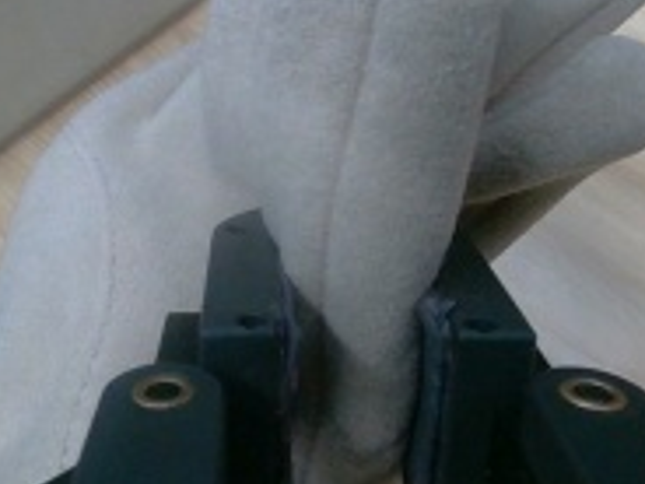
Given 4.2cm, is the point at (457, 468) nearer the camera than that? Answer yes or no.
No
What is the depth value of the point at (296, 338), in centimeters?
9cm.
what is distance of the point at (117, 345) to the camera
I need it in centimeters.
About 13cm.
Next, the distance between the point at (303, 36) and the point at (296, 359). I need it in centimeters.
The distance is about 4cm.
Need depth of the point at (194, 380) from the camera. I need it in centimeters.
The point at (194, 380) sits about 7cm away.
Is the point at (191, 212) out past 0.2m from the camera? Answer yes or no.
No
